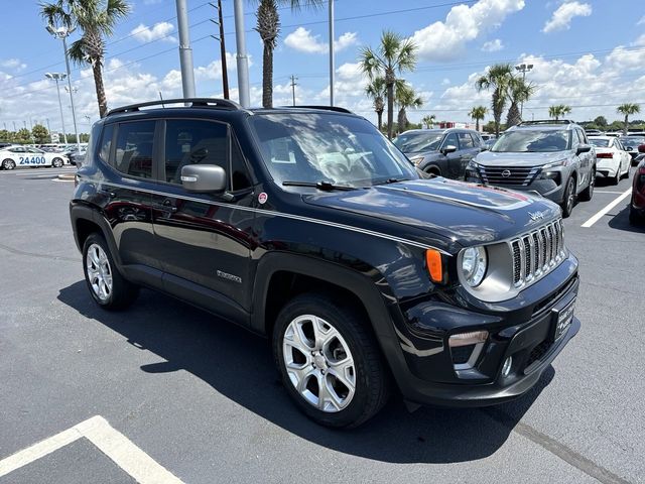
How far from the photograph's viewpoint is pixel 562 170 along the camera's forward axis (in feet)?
28.1

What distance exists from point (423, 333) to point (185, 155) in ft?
7.49

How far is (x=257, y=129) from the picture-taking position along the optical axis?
3254 millimetres

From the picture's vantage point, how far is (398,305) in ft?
7.63

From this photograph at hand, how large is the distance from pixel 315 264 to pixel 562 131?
9272 millimetres

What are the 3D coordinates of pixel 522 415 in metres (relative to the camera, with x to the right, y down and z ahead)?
(1.22, 1.06, 2.90)

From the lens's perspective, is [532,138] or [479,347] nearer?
[479,347]

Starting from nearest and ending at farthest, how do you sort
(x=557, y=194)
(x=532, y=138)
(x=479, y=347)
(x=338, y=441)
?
(x=479, y=347)
(x=338, y=441)
(x=557, y=194)
(x=532, y=138)

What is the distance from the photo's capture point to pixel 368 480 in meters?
2.39

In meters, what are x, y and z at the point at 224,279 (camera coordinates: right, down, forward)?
(-0.67, 0.26, 3.28)

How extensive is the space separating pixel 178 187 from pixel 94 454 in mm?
1869

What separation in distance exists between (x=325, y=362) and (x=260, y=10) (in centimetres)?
1500

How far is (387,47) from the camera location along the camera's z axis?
2358 cm

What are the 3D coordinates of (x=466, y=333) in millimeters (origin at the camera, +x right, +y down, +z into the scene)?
(679, 432, 2258)

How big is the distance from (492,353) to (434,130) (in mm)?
10484

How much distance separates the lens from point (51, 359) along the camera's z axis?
3.78m

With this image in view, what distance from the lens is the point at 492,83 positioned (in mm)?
38219

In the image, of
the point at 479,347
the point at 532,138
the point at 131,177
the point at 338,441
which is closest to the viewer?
the point at 479,347

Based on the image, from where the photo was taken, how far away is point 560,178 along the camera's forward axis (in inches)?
335

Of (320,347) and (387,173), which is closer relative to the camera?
(320,347)

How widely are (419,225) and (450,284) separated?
1.12ft

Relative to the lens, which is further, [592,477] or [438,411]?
[438,411]

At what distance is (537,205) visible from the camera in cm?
301
